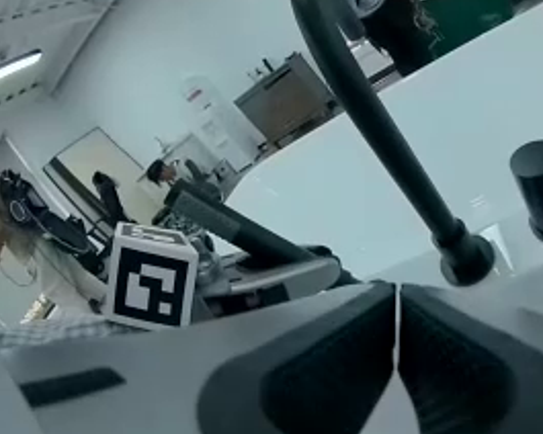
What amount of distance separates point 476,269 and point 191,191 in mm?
258

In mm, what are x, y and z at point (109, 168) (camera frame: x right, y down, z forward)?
(-2404, -594, 4683)

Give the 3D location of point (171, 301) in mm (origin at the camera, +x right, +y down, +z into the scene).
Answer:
(-78, 65, 255)

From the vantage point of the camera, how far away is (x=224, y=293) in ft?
0.867

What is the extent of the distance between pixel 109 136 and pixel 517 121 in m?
5.387

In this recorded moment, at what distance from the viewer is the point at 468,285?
245 mm

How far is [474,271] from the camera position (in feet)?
0.769

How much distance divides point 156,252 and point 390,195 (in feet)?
2.610

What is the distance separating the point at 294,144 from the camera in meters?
1.017

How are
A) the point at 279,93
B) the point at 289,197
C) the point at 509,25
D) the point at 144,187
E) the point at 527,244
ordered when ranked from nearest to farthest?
the point at 527,244 < the point at 509,25 < the point at 289,197 < the point at 279,93 < the point at 144,187

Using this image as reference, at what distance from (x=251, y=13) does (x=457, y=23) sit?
7.530 feet

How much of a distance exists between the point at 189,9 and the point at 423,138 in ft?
11.883

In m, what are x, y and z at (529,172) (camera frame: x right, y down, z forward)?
(0.168, -0.021, 0.156)

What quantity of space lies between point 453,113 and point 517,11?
250.0 cm

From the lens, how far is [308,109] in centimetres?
317.4

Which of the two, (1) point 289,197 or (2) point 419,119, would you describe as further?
(1) point 289,197

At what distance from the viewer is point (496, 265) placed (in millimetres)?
226

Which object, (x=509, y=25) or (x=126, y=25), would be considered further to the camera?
(x=126, y=25)

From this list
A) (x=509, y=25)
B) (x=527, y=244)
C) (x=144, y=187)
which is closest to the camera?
(x=527, y=244)

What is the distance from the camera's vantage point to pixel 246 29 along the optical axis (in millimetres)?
3231

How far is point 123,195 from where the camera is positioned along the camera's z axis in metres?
4.673

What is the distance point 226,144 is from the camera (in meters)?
4.029

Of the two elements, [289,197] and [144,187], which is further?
[144,187]
